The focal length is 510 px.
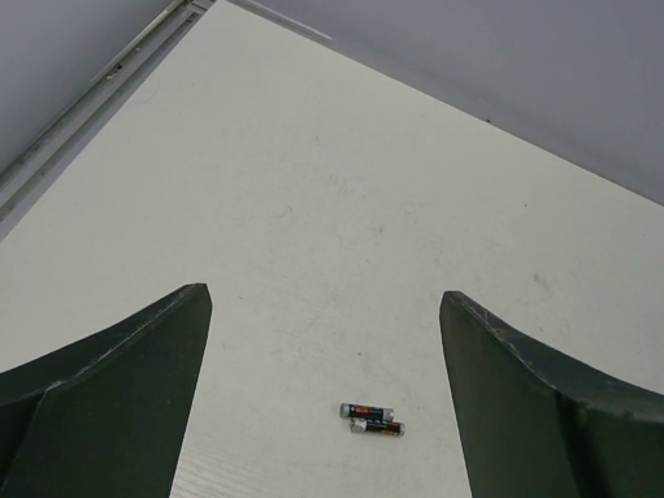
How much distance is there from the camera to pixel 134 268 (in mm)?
409

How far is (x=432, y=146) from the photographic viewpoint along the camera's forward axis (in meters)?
0.642

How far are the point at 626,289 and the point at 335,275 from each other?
0.378m

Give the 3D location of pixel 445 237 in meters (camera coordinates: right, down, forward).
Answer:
(0.123, -0.013, 0.553)

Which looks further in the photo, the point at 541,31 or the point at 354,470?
the point at 541,31

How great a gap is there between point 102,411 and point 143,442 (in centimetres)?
2.1

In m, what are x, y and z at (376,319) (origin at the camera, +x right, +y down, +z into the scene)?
(0.040, 0.063, 0.459)

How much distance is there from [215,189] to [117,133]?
0.107 metres

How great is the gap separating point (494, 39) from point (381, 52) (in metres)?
0.156

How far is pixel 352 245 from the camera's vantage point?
502 mm

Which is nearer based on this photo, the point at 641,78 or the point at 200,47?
the point at 200,47

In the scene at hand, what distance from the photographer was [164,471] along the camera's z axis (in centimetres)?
11.7

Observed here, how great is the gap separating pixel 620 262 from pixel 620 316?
0.310 ft

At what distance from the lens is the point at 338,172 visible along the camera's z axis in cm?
55.5

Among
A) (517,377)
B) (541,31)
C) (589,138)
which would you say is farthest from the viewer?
(589,138)

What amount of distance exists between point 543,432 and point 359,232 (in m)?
0.444

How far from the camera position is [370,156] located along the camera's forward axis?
1.934ft

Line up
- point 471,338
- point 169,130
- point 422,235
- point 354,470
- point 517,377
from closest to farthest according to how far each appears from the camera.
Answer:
point 517,377, point 471,338, point 354,470, point 169,130, point 422,235

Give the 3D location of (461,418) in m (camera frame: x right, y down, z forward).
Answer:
(0.032, 0.041, 0.124)

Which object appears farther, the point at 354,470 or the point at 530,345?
the point at 354,470

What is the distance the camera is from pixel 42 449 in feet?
0.232

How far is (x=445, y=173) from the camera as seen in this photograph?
2.030ft

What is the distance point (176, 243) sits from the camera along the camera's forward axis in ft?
1.430
